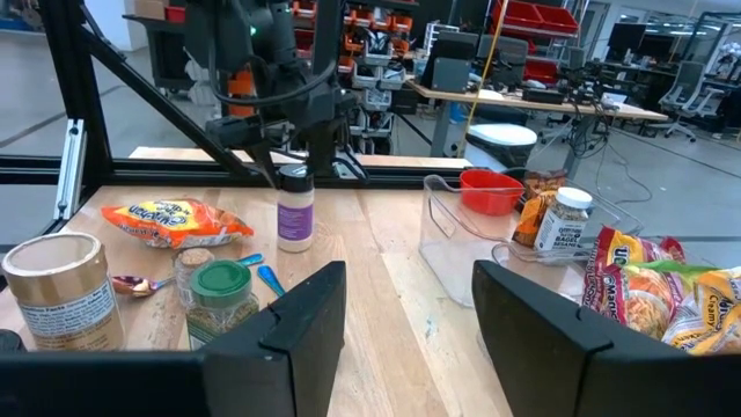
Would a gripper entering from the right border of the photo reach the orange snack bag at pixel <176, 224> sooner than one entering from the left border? no
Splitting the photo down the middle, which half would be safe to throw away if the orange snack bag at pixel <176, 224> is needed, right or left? right
